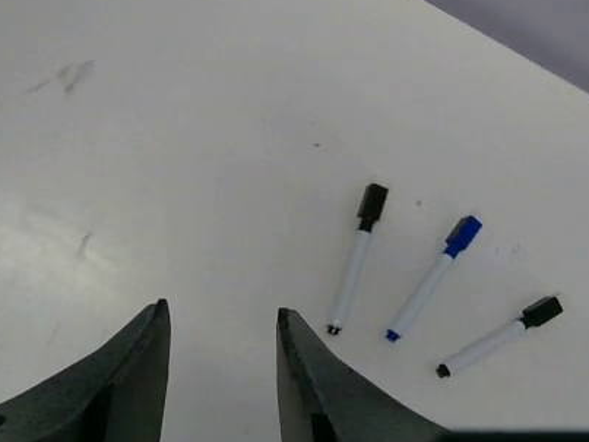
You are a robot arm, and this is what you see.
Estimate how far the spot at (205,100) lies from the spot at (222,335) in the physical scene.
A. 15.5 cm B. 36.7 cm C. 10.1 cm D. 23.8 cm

A

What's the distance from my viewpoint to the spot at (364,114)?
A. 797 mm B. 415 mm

B

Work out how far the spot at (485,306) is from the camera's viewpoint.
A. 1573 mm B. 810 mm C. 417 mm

C

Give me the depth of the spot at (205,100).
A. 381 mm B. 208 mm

A

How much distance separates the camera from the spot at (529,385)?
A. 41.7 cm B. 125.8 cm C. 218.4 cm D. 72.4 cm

A

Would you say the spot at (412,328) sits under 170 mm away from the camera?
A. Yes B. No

B

